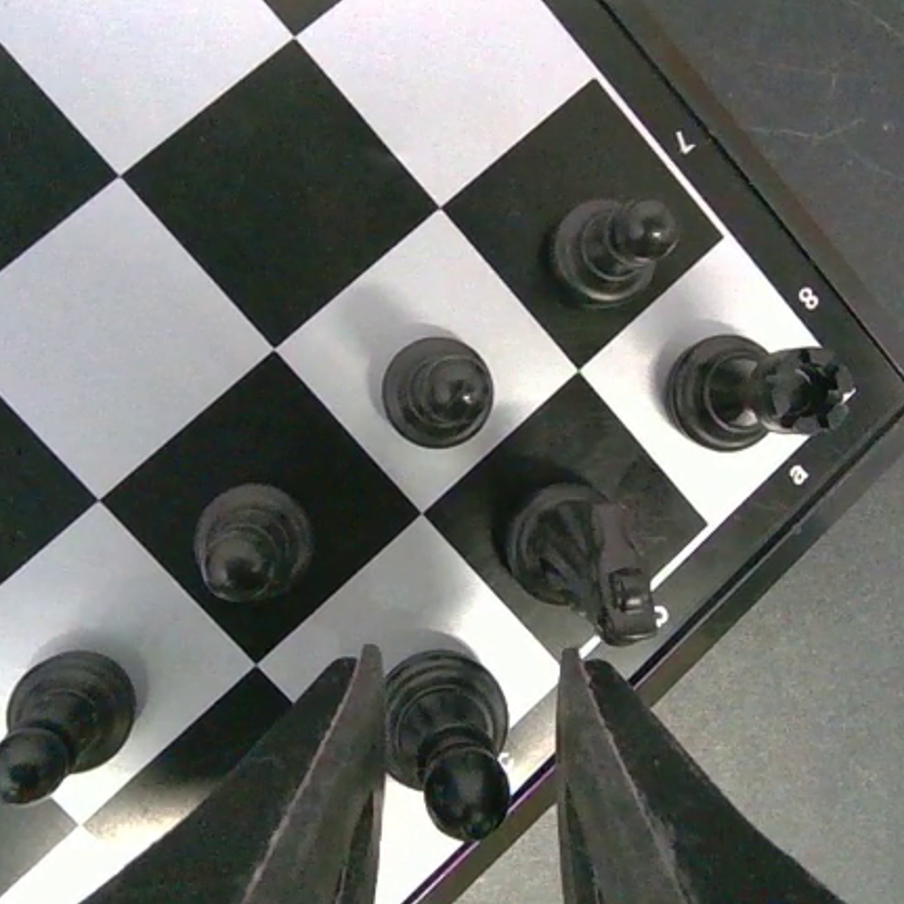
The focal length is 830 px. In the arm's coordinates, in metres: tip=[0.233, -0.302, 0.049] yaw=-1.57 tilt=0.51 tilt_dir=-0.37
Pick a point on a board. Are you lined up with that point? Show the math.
Board: at (145, 173)
Where the gripper would land: (448, 661)
Offset right in the picture ~ -0.043 m
Offset up in the picture ~ 0.067 m
Picture right, in the arm's axes = (cos(yaw), sin(yaw)) = (cos(-1.57), sin(-1.57)) = (0.001, -1.000)
Picture up, in the arm's axes = (-sin(yaw), cos(yaw)) = (1.000, 0.001)
Move = offset right * picture right + offset up * picture up = -0.043 * (0.001, -1.000) + 0.067 * (1.000, 0.001) = (0.067, 0.043) m
Target = tip + move = (0.233, -0.302) + (0.067, 0.043) = (0.300, -0.259) m
Distance to move = sqrt(0.067**2 + 0.043**2) = 0.080 m
Lined up (within 0.02 m)? 0.080 >= 0.02, so no
